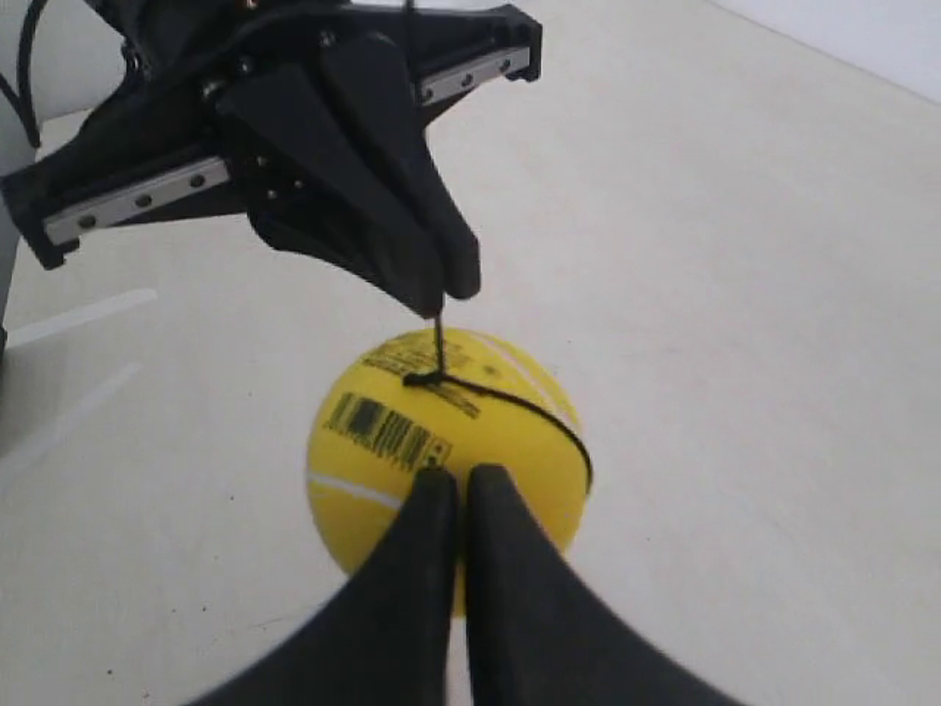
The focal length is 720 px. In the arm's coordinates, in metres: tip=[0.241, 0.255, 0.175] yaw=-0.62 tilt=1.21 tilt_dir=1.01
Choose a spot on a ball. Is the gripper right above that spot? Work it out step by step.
Ball: at (471, 399)
Where the gripper would land: (465, 516)
Gap right in the picture ≈ 0.003 m
Gap up in the picture ≈ 0.012 m
Picture right, in the arm's axes = (cos(yaw), sin(yaw)) = (cos(-0.62), sin(-0.62)) = (0.814, -0.581)
Picture up, in the arm's axes = (-sin(yaw), cos(yaw)) = (0.581, 0.814)
Move = gap right · picture right + gap up · picture up = 0.003 · (0.814, -0.581) + 0.012 · (0.581, 0.814) = (0.009, 0.008) m
New position = tip + move = (0.241, 0.255) + (0.009, 0.008) = (0.250, 0.263) m
Distance to move = √(0.009² + 0.008²) = 0.012 m
Lined up (within 0.02 m)? 0.012 < 0.02, so yes
